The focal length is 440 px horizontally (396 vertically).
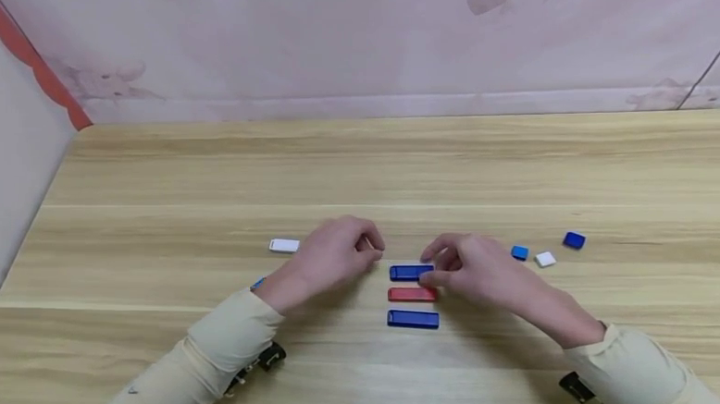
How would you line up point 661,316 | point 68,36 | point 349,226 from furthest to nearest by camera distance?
point 68,36
point 661,316
point 349,226

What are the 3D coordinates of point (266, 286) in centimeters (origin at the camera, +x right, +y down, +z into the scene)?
(-8.7, 8.7, 40.1)

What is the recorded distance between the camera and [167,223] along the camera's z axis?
0.590m

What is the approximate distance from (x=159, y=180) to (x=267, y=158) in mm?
163

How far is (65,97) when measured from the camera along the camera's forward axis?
66.3cm

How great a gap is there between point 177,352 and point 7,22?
1.777 ft

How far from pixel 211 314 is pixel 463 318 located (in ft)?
0.922

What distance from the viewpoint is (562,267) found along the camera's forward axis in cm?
54.1

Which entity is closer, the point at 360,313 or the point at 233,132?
the point at 360,313

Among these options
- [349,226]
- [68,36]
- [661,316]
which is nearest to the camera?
[349,226]

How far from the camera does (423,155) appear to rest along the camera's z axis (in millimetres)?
653

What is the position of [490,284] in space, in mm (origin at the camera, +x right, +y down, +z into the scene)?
(120, 86, 421)

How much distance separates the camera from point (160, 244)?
56.9 centimetres

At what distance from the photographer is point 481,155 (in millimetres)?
649

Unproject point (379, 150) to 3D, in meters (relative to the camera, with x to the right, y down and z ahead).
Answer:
(0.026, -0.081, 0.657)

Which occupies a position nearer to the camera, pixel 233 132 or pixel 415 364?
pixel 415 364

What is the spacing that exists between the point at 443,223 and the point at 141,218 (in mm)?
411

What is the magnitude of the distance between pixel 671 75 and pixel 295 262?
0.595 m

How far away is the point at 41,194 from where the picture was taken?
24.32 inches

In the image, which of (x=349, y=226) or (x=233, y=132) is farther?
(x=233, y=132)

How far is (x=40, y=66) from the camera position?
2.003ft

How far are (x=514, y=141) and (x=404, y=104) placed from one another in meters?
0.167

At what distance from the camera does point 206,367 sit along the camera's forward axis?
360mm
